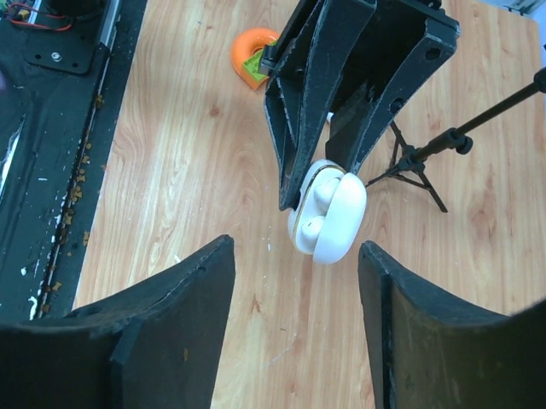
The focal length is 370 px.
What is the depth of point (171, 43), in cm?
50.3
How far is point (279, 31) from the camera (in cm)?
55.7
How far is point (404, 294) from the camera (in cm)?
8.6
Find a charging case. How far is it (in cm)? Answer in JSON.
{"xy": [328, 215], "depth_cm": 19.1}
